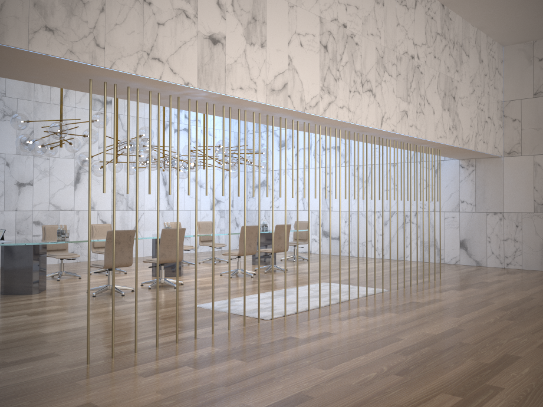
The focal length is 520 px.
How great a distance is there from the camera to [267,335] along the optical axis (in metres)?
5.51

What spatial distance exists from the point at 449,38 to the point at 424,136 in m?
2.18

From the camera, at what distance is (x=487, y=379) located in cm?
413

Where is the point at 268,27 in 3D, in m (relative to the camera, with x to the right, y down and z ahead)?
(-0.03, -1.96, 5.82)

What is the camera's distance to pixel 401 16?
818cm

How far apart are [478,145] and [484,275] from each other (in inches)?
103

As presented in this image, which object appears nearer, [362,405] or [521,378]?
[362,405]

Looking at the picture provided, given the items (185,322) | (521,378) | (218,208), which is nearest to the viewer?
(521,378)

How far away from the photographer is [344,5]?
6974 millimetres

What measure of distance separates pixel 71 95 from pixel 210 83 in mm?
8576

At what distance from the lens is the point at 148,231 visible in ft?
35.3

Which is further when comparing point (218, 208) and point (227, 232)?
point (218, 208)

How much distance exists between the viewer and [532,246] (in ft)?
37.4

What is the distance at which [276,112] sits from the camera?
632 cm

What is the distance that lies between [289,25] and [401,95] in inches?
110

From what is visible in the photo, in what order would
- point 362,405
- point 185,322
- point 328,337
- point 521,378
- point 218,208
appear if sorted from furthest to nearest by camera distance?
point 218,208 → point 185,322 → point 328,337 → point 521,378 → point 362,405

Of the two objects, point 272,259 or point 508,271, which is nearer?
point 272,259

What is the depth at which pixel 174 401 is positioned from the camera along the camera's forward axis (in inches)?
142

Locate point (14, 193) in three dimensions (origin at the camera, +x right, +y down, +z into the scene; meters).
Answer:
(-5.69, -0.22, 11.51)

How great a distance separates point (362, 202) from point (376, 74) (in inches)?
273

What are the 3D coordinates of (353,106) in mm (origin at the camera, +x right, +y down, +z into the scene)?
(1117, -1319, 7129)

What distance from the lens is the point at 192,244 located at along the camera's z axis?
15.3 metres

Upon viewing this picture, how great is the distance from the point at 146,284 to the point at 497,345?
590 centimetres
